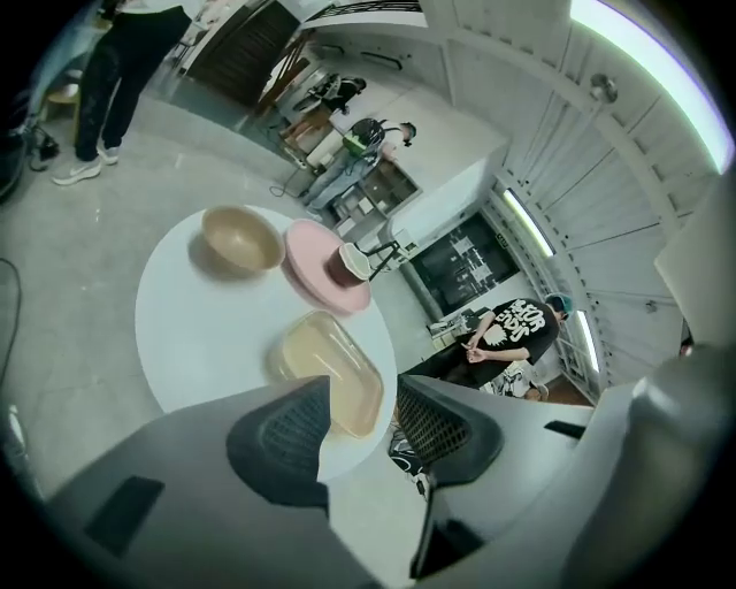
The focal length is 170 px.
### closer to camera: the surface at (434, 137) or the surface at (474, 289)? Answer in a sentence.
It's the surface at (434, 137).

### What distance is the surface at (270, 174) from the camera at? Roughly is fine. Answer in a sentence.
Its depth is about 6 ft.

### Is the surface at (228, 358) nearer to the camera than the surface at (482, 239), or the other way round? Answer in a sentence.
The surface at (228, 358) is closer to the camera.

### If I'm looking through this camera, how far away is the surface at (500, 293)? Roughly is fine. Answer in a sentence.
It's roughly 13 ft from the lens.

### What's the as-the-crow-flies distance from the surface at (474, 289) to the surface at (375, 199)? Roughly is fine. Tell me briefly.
Close to 12 ft.

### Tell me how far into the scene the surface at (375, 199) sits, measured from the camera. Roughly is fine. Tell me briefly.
Roughly 8 ft from the viewpoint.

